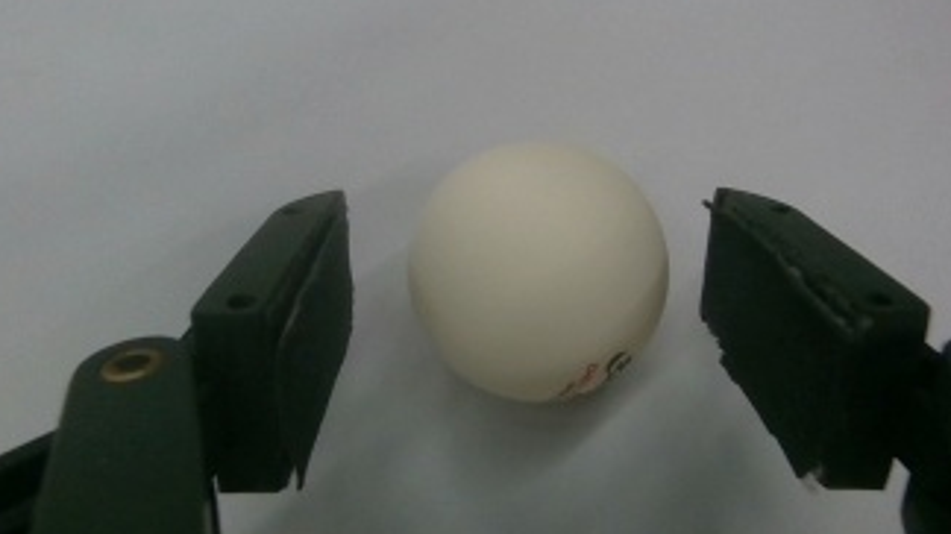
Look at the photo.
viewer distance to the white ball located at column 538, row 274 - 8 cm
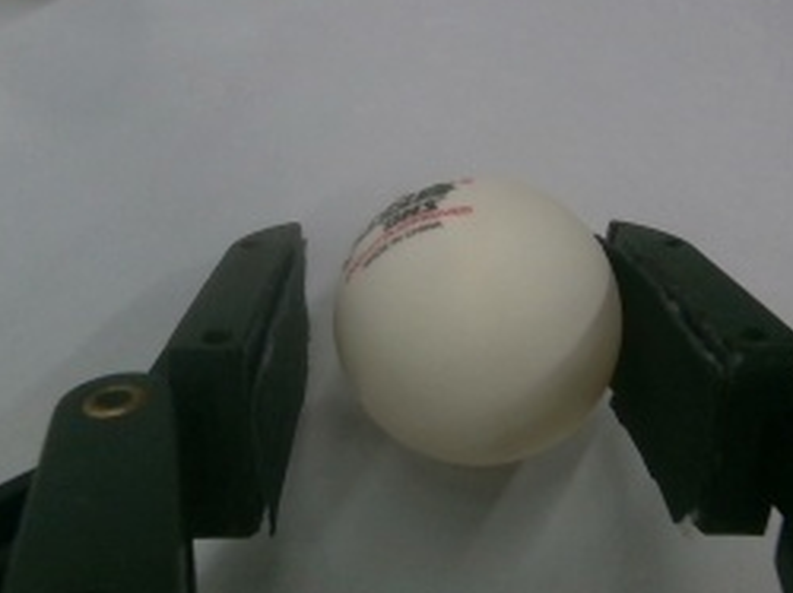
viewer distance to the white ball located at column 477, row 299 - 7 cm
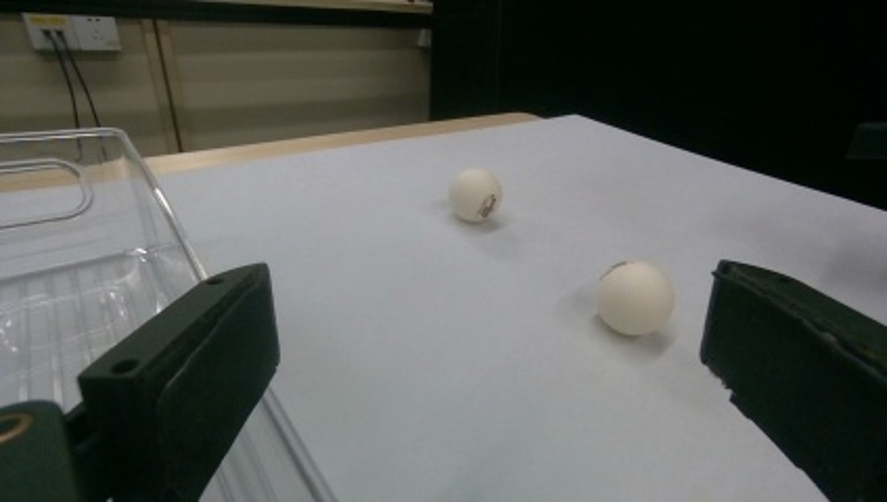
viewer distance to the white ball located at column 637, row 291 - 23 cm
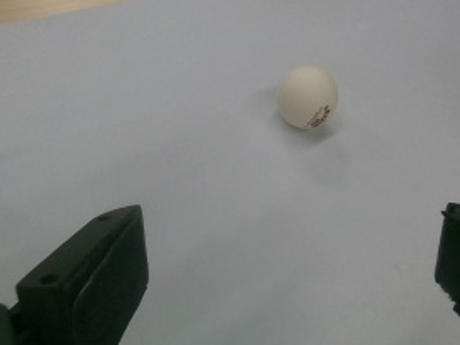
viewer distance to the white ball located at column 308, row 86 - 22 cm
